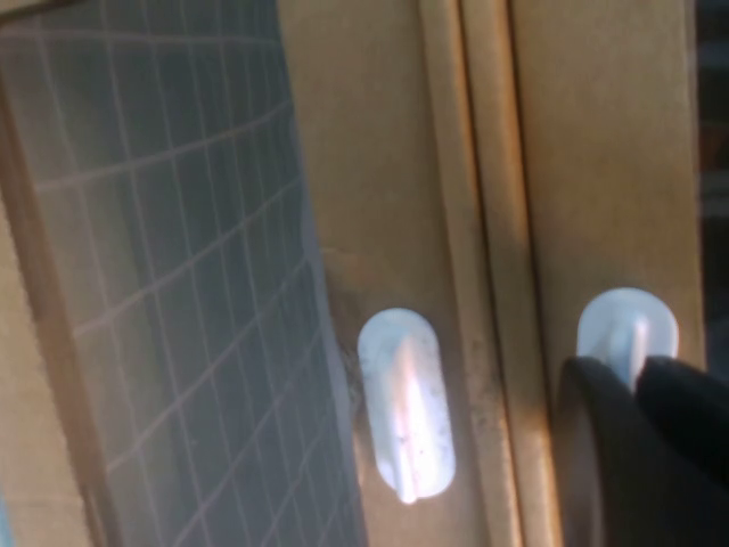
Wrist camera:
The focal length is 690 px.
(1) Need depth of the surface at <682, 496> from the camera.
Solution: ~7.0 cm
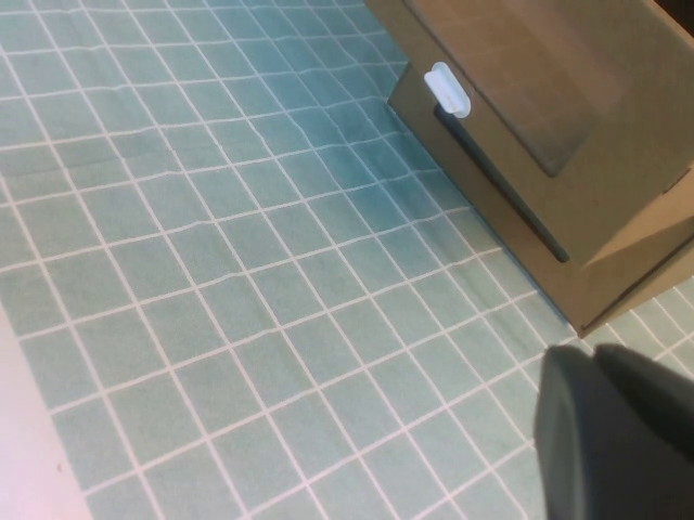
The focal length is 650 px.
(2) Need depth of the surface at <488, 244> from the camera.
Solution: ~56.3 cm
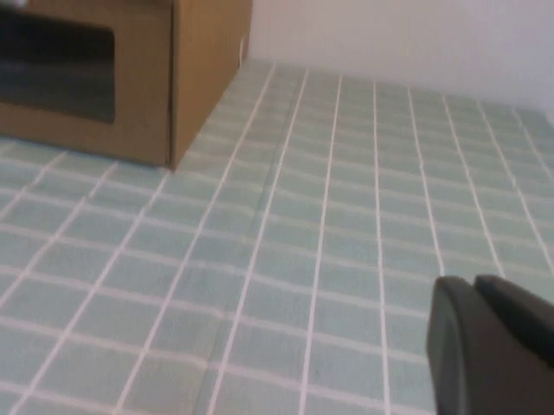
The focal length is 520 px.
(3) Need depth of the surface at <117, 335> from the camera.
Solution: ~31.3 cm
